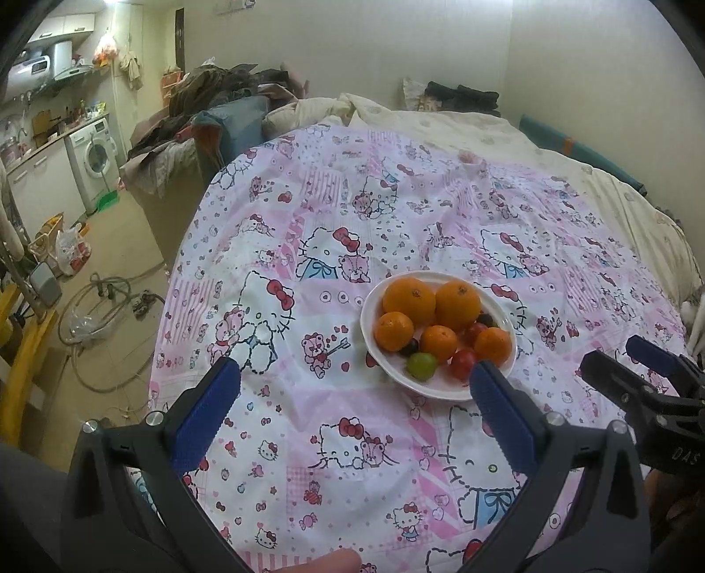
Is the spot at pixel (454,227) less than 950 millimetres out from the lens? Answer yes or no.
Yes
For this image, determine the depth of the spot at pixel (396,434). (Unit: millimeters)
Approx. 231 millimetres
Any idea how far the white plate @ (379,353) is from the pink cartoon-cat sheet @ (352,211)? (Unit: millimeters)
Approx. 324 millimetres
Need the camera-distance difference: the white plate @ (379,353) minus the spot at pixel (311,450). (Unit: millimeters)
Approx. 69 millimetres
